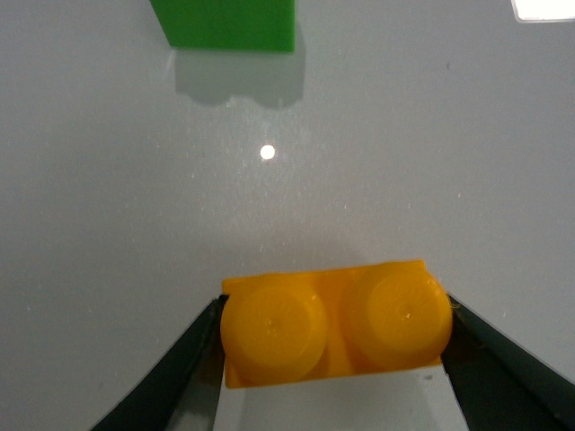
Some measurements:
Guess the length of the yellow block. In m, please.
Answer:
about 0.06 m
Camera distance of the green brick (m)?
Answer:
about 0.16 m
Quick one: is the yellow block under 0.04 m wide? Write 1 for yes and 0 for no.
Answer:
1
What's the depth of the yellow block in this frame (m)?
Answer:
about 0.08 m
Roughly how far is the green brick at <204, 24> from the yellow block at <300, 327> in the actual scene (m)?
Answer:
about 0.15 m
